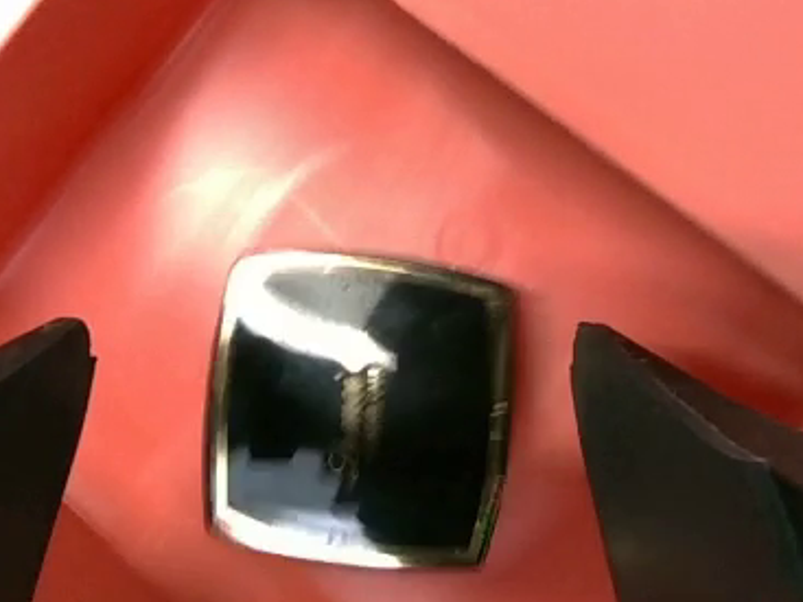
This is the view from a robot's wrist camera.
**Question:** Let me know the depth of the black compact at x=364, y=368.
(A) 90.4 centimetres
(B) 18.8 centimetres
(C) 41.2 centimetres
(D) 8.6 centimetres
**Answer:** (B) 18.8 centimetres

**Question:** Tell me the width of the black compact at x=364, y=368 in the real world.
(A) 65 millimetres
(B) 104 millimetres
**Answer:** (A) 65 millimetres

